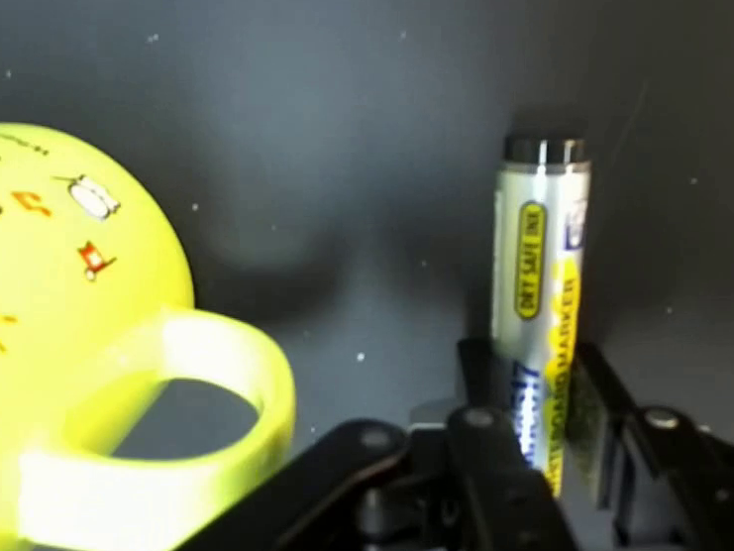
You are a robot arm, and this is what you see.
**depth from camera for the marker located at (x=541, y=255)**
It's about 5.9 inches away.

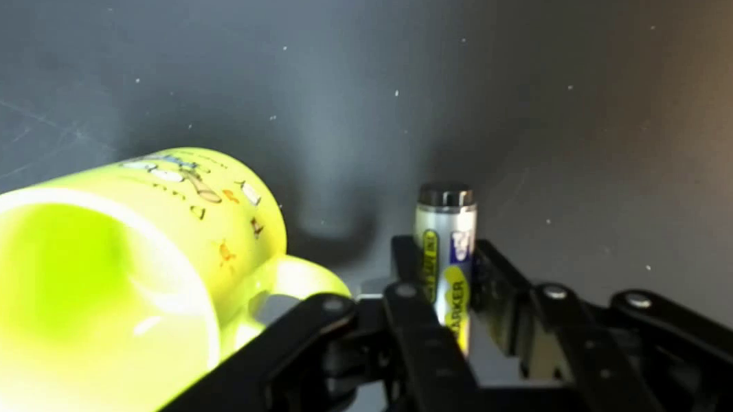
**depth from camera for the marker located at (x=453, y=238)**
It's about 6.4 inches away.

